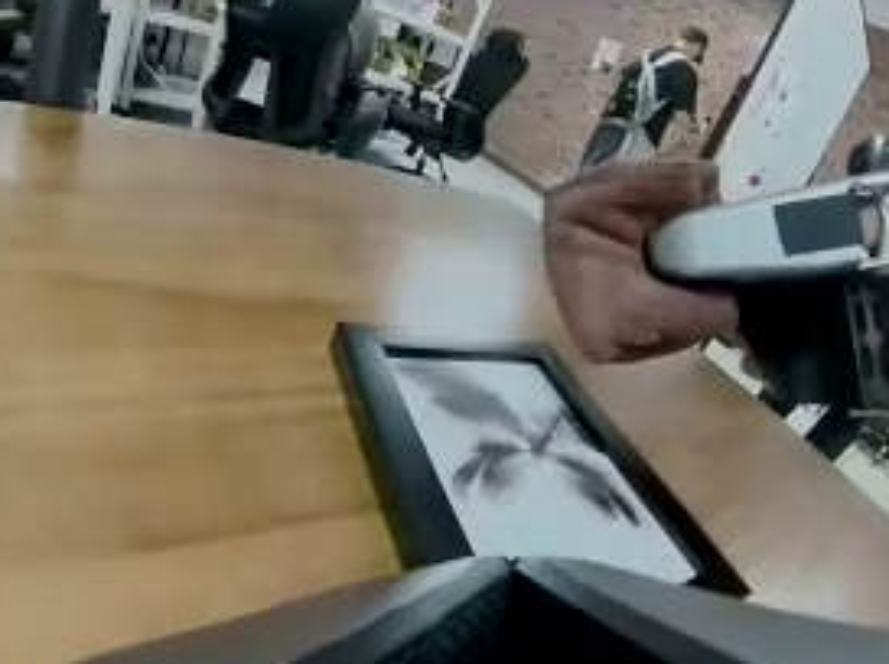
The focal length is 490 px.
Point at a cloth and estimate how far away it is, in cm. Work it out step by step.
Location: (613, 271)
Edges: (620, 160), (651, 356)
Size in pixels = sqrt((651 - 620)^2 + (356 - 160)^2) = 198 px
Actual size: about 8.0 cm
Depth = focal length * actual size / size in pixels = 490 * 8.0 / 198 = 19.8 cm
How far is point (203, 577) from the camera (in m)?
0.101
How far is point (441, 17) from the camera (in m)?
3.012
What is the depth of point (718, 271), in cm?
17.4
